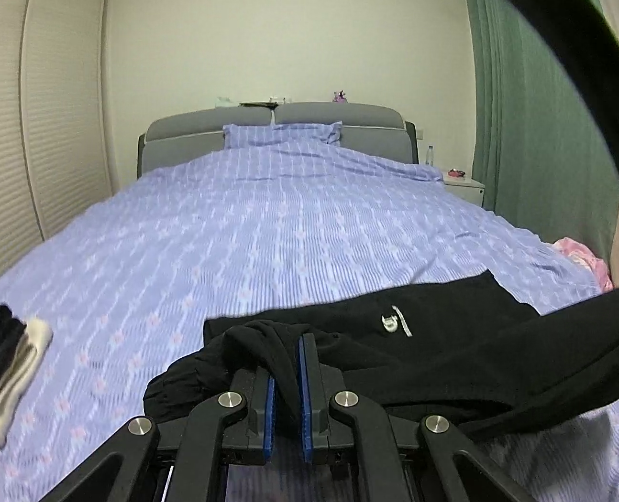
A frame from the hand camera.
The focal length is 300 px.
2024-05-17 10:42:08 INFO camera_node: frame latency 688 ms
Q: Pixel x=347, y=262 and the bed at x=291, y=230: how much farther off is the second one (centimetres)? Tell me briefly.
A: My estimate is 12.2 cm.
Q: What's the depth to the grey headboard at x=247, y=116 (centimetres)? Tell me briefly.
A: I'd estimate 163.0 cm.
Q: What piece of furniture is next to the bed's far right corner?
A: a white nightstand
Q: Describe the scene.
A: A bedroom with a large bed covered in a blue patterned sheet, with a grey headboard against a pale wall. A black garment lies at the front of the bed by a two-fingered gripper. There is a green curtain on the right and pale ridged panels on the left.
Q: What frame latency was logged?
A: 688 ms
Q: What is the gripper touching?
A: a black garment
Q: Estimate depth: the point at x=434, y=350. Give it in centimetres. Tell me briefly.
A: Roughly 33.0 cm from the viewpoint.
